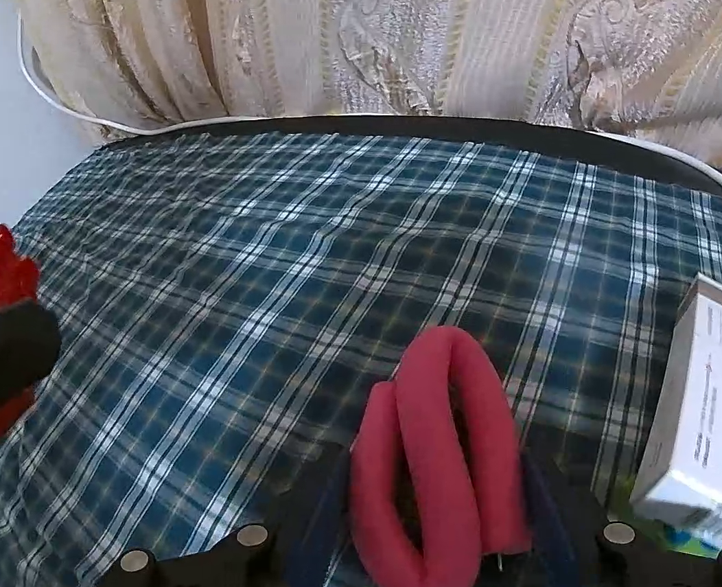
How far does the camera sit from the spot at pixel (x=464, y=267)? about 18.0 centimetres
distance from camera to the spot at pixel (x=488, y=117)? about 28.9 centimetres
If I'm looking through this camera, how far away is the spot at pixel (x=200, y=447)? about 14.4 centimetres
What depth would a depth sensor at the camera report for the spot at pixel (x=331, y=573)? about 10.3 centimetres
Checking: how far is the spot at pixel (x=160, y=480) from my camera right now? about 13.7 centimetres
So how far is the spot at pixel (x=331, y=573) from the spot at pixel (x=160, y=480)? about 7.7 centimetres
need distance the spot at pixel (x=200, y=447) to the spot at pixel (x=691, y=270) about 22.8 centimetres
